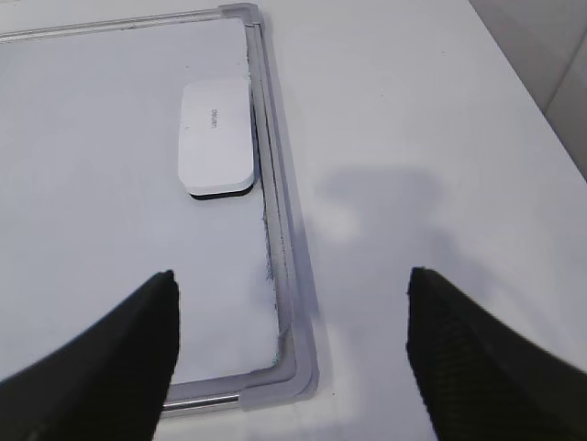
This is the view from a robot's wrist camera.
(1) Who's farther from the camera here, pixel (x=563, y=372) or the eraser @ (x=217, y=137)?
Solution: eraser @ (x=217, y=137)
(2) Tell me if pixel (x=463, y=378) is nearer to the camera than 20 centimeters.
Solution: yes
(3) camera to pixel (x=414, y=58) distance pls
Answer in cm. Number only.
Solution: 48.7
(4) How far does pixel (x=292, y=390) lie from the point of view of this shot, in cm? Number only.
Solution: 27.4
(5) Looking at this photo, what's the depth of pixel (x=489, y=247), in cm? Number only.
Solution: 34.4
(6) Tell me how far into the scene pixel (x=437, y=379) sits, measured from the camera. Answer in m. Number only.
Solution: 0.099
